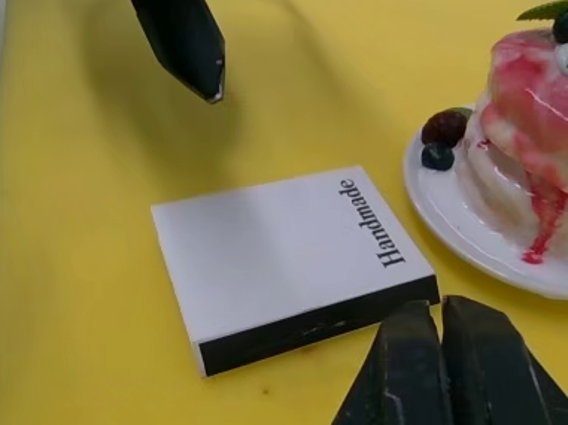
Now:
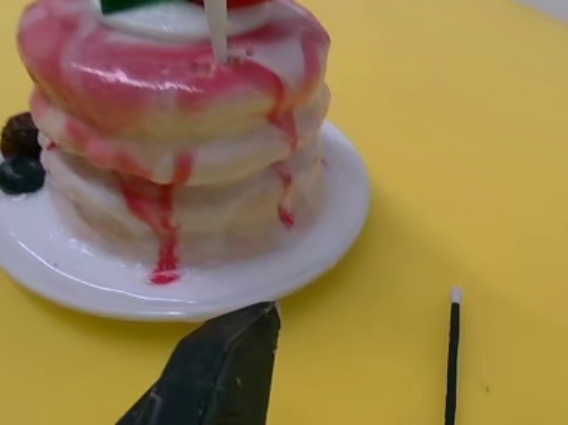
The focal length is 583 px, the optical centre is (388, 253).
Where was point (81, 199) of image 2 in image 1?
[494, 187]
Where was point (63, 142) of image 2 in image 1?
[507, 146]
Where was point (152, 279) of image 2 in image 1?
[523, 258]
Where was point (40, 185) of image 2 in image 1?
[449, 167]
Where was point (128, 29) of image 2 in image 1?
out of view
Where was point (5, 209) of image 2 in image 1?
[423, 176]
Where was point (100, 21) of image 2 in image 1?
[562, 71]
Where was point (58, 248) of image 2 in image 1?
[459, 216]
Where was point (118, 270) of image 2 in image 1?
[500, 244]
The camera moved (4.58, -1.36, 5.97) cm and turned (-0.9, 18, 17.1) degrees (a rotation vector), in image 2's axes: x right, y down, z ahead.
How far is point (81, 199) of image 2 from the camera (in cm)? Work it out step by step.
In image 1: (494, 187)
Lens distortion: small
With the camera's turn undone = (494, 187) rotated by (0.9, -18, -17.1) degrees = (286, 177)
Parallax in x = 286 - 81 = 205 px
Pixels from centre = 286 - 388 = -102 px
Depth = (focal length * move right - pixels from centre * move ahead) / parallax = (583 * 4.58 - (-102) * 5.97) / 205 = (2670.14 - (-608.94)) / 205 = 3279.08 / 205 = 16.0 cm
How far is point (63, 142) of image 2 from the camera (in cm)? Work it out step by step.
In image 1: (507, 146)
Lens distortion: small
With the camera's turn undone = (507, 146) rotated by (0.9, -18, -17.1) degrees = (287, 134)
Parallax in x = 287 - 63 = 224 px
Pixels from centre = 287 - 388 = -101 px
Depth = (focal length * move right - pixels from centre * move ahead) / parallax = (583 * 4.58 - (-101) * 5.97) / 224 = (2670.14 - (-602.97)) / 224 = 3273.11 / 224 = 14.6 cm
